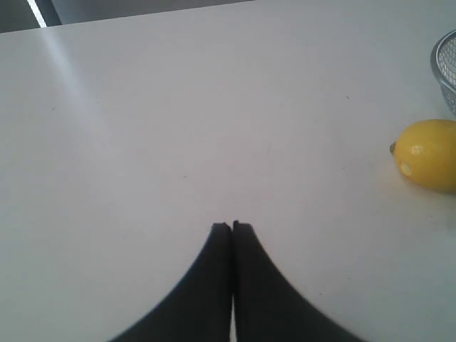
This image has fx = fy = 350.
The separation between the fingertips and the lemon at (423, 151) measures 20.6 centimeters.
